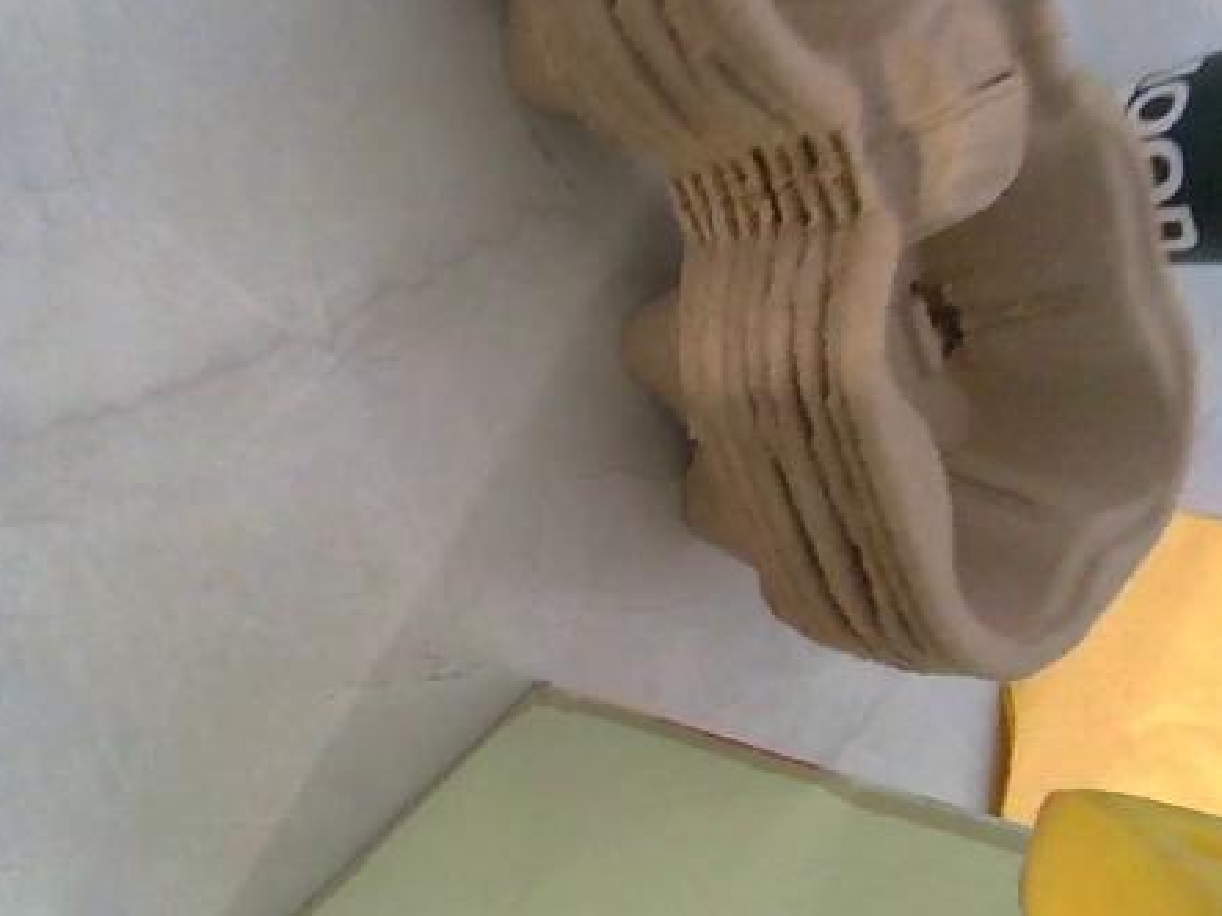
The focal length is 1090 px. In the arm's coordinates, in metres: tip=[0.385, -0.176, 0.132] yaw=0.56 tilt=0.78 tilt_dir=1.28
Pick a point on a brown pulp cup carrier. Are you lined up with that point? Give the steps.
Brown pulp cup carrier: pixel (919, 349)
Where the gripper would land if lowered straight down: (82, 668)
Error right in the picture: about 0.169 m
Error up in the picture: about 0.059 m
Picture right, in the arm's axes = (cos(yaw), sin(yaw)) = (cos(0.56), sin(0.56)) = (0.847, 0.531)
Picture up, in the arm's axes = (-sin(yaw), cos(yaw)) = (-0.531, 0.847)
Move = error right * picture right + error up * picture up = 0.169 * (0.847, 0.531) + 0.059 * (-0.531, 0.847) = (0.112, 0.140) m
New position = tip + move = (0.385, -0.176) + (0.112, 0.140) = (0.497, -0.036) m
Distance to move = sqrt(0.112^2 + 0.140^2) = 0.179 m
Lined up (within 0.02 m)? 0.179 >= 0.02, so no
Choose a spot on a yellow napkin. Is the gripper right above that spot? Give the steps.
Yellow napkin: pixel (1146, 713)
Where the gripper would land if lowered straight down: (82, 668)
Error right in the picture: about 0.381 m
Error up in the picture: about -0.059 m
Picture right, in the arm's axes = (cos(yaw), sin(yaw)) = (cos(0.56), sin(0.56)) = (0.847, 0.531)
Picture up, in the arm's axes = (-sin(yaw), cos(yaw)) = (-0.531, 0.847)
Move = error right * picture right + error up * picture up = 0.381 * (0.847, 0.531) + (-0.059) * (-0.531, 0.847) = (0.354, 0.152) m
New position = tip + move = (0.385, -0.176) + (0.354, 0.152) = (0.739, -0.024) m
Distance to move = sqrt(0.354^2 + 0.152^2) = 0.385 m
Lined up (within 0.02 m)? 0.385 >= 0.02, so no
